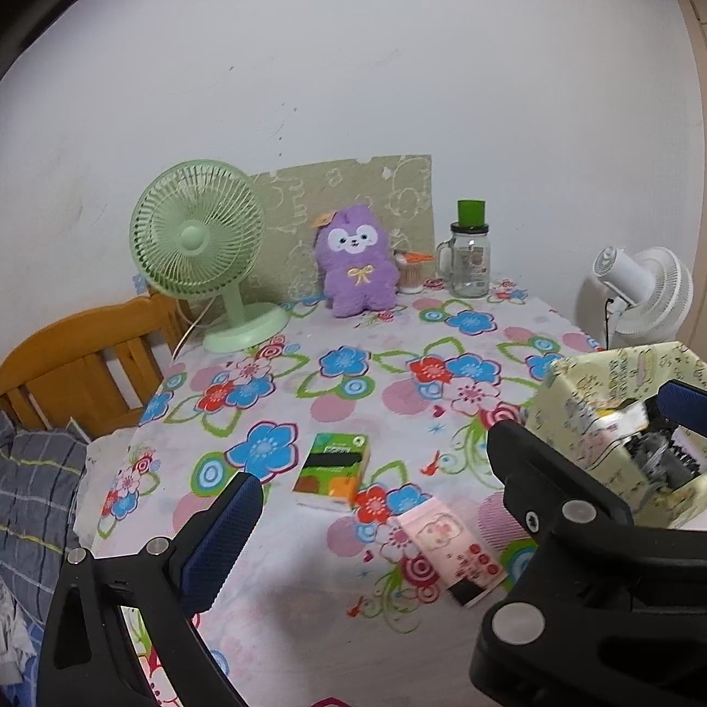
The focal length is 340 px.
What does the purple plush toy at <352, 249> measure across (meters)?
approx. 0.130 m

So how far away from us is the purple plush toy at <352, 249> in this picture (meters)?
approx. 0.561 m

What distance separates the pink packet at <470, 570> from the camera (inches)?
approx. 8.3 in

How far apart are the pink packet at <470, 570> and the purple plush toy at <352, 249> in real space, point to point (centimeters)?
approx. 52.7 cm

